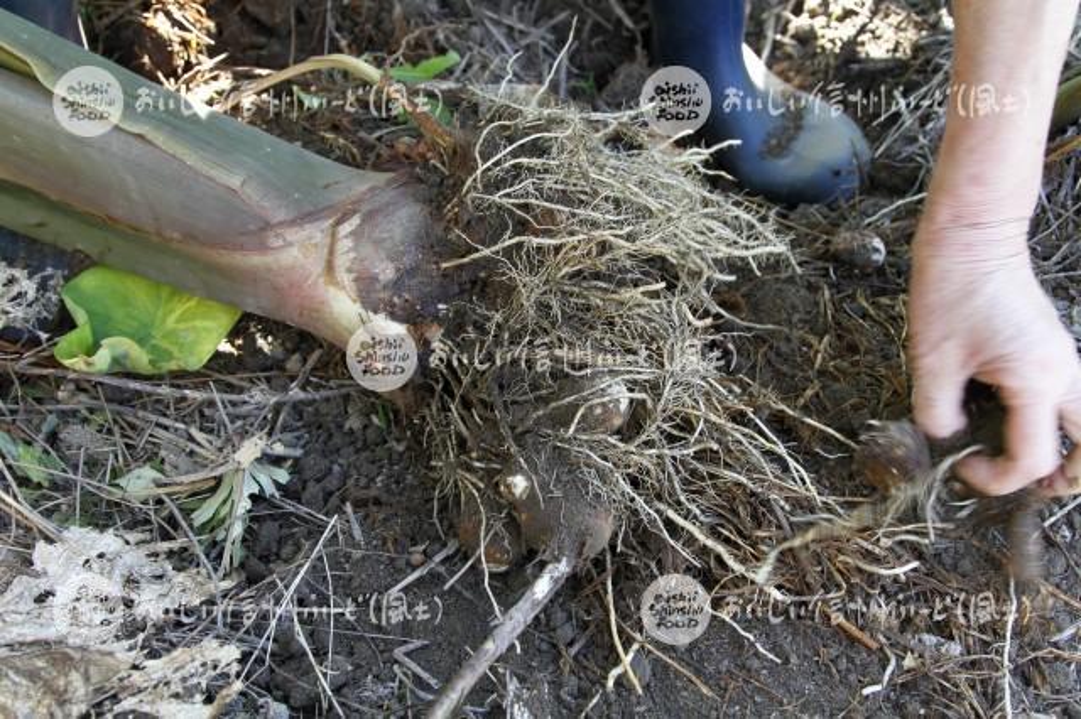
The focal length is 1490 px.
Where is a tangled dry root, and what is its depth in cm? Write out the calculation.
Position in the image: (607, 329)
Endpoints: (522, 100), (735, 573)
Apparent span = √((735 - 522)² + (573 - 100)²) = 519 px
Physical span ≈ 30.9 cm
Depth = focal length × physical span / apparent span = 1490 × 30.9 / 519 = 88.7 cm
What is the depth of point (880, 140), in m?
1.078
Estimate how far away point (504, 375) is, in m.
0.880
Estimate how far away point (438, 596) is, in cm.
86.9
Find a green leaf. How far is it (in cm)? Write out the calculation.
Position in the image: (139, 324)
Endpoints: (75, 321), (228, 331)
Apparent span = √((228 - 75)² + (331 - 321)²) = 153 px
Physical span ≈ 9.5 cm
Depth = focal length × physical span / apparent span = 1490 × 9.5 / 153 = 92.5 cm
